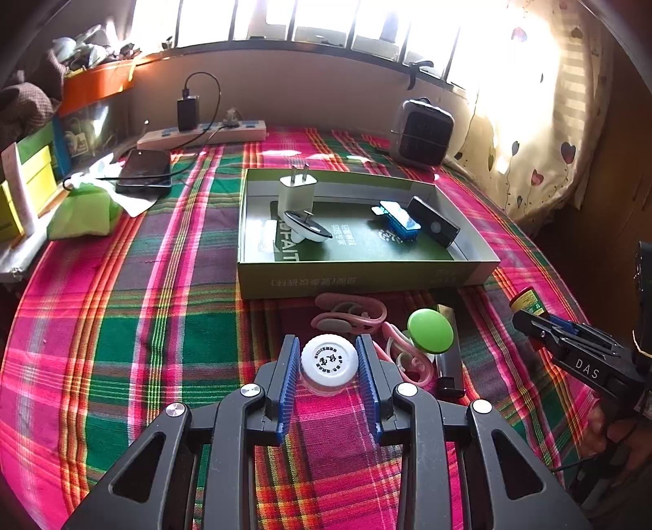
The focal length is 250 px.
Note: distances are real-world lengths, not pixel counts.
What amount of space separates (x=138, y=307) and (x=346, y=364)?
0.511ft

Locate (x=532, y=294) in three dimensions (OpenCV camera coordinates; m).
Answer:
(0.188, 0.016, 0.171)

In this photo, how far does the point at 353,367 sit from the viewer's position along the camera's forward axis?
10.5cm

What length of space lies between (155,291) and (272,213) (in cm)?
13.6

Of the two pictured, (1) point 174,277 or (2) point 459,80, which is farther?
(2) point 459,80

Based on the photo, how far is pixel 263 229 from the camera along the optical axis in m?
0.225

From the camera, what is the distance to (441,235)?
25.9 cm

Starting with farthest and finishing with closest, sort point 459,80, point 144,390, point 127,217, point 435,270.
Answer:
point 459,80
point 127,217
point 435,270
point 144,390

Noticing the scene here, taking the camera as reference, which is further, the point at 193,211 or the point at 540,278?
the point at 540,278

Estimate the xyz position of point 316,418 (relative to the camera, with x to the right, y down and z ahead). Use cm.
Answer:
(-0.5, 8.0, 12.6)

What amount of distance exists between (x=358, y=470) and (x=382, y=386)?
0.076m

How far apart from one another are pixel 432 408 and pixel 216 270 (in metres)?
0.176

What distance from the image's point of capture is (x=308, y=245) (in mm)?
219

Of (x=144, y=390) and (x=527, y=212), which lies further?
(x=527, y=212)

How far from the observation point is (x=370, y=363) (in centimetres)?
9.1

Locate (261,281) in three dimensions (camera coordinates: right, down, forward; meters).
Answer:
(-0.042, 0.003, 0.159)

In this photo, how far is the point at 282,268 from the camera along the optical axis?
0.154m

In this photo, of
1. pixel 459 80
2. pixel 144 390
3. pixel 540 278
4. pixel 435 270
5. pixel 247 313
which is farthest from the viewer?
pixel 459 80

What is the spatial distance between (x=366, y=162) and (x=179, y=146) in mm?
333

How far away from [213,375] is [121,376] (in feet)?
0.223

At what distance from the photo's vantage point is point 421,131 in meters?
0.383

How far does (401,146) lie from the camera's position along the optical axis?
16.07 inches

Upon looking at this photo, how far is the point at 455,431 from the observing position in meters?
0.060
